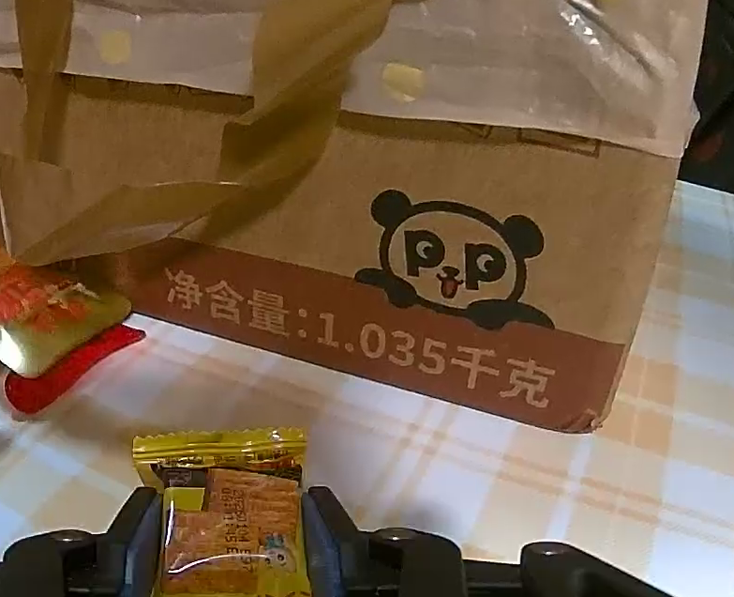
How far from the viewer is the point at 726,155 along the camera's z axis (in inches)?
45.24

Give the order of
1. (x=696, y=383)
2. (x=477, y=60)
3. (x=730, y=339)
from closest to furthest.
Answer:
(x=477, y=60), (x=696, y=383), (x=730, y=339)

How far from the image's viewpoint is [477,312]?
19.1 cm

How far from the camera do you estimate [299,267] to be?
206 millimetres

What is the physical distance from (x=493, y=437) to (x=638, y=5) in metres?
0.124

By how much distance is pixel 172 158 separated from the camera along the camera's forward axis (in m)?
0.197

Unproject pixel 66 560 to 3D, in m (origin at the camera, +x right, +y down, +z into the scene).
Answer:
(-0.040, 0.036, 0.083)

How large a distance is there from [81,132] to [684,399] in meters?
0.215

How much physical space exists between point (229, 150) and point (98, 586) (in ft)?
0.428

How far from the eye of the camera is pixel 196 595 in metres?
0.117

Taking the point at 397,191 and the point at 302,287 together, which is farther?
the point at 302,287

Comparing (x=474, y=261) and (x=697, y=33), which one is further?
(x=474, y=261)

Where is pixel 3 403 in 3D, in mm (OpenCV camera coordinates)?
(-116, 34, 202)

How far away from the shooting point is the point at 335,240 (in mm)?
197

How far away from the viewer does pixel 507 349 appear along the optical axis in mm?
194

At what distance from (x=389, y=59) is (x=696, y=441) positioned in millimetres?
145

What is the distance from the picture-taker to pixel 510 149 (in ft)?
0.540

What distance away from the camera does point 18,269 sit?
0.741ft

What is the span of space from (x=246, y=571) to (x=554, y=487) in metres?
0.097

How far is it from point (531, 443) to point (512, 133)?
3.51 inches

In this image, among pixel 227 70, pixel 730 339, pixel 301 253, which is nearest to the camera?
pixel 227 70

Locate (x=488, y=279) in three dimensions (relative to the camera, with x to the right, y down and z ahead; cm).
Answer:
(3.3, -0.5, 18.5)
